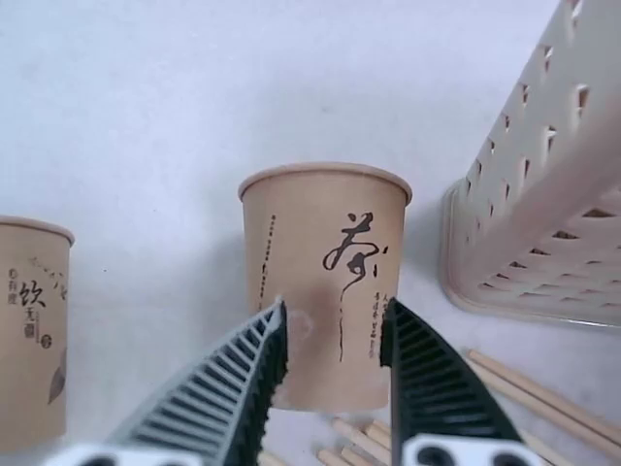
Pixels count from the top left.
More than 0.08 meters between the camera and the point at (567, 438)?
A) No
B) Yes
B)
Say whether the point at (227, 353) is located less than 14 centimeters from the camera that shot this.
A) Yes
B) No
A)
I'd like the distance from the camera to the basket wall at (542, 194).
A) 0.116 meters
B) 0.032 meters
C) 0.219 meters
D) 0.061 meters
A)
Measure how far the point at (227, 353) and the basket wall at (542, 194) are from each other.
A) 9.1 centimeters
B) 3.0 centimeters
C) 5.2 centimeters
A)
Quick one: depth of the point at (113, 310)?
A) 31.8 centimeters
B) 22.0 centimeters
B)
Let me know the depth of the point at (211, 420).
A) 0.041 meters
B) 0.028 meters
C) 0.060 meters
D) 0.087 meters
D)
